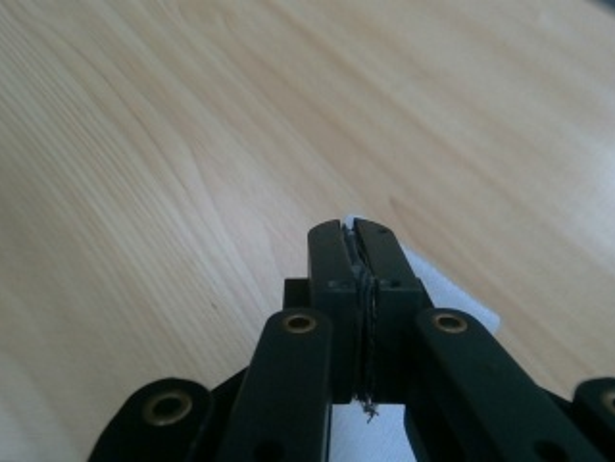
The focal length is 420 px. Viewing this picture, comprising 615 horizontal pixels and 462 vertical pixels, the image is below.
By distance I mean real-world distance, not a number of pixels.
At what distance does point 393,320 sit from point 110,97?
0.201 m

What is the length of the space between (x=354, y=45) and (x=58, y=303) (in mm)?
200

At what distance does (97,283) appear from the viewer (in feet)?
0.572

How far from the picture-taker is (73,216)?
0.614ft

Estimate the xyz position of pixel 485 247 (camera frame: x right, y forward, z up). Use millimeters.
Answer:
(80, 188, -7)

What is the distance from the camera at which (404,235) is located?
18.9cm

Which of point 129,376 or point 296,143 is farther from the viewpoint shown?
point 296,143

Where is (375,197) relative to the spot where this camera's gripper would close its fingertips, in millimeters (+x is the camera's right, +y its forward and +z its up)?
(22, 85, 22)

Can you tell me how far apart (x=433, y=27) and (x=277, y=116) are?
11.6cm

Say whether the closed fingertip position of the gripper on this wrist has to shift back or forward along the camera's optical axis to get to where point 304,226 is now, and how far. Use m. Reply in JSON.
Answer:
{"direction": "forward", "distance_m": 0.077}

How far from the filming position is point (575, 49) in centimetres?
24.6

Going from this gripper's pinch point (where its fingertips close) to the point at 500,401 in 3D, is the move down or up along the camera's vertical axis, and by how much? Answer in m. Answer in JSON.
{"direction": "down", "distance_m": 0.016}

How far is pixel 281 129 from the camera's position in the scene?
0.212m

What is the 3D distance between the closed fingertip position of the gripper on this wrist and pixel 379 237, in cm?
1.3

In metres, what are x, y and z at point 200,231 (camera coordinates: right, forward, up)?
(-0.047, 0.186, 0.000)

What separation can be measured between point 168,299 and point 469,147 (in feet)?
0.530

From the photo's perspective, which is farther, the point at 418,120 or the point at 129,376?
the point at 418,120

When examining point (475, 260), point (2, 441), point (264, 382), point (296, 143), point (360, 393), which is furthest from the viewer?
point (296, 143)

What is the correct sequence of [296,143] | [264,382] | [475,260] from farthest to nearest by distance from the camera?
[296,143], [475,260], [264,382]

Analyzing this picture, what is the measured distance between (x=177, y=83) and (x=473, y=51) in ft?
0.556

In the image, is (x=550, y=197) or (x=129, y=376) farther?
(x=550, y=197)

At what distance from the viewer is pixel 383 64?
0.234 metres

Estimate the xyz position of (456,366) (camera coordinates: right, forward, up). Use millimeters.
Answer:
(22, 62, -20)

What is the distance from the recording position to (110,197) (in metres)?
0.192

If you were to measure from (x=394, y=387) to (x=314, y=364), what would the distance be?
26mm

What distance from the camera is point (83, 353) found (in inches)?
6.39

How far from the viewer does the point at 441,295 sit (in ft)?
0.580
